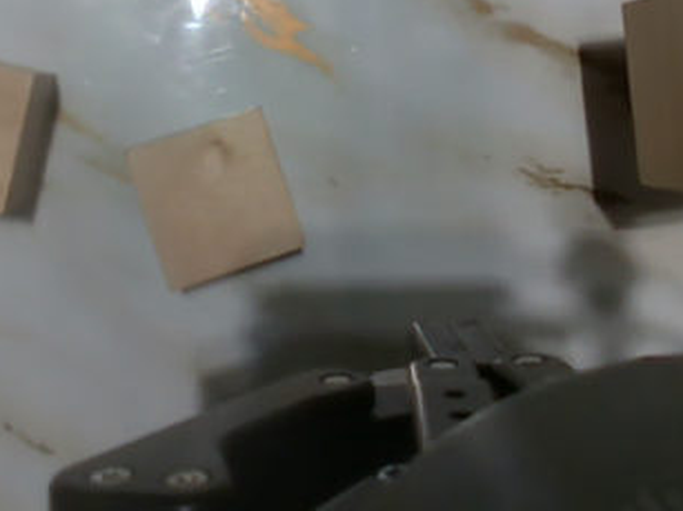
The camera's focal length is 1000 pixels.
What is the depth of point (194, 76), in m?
0.383
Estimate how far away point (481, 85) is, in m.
0.388
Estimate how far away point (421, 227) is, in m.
0.388
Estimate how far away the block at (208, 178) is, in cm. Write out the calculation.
Physical span ≈ 5.0 cm
Opposite edges: (192, 129), (239, 270)
Span in pixels = √((239 - 192)² + (270 - 129)²) = 149 px
Distance from the camera = focal length · physical span / span in pixels = 1000 · 5.0 / 149 = 33.6 cm
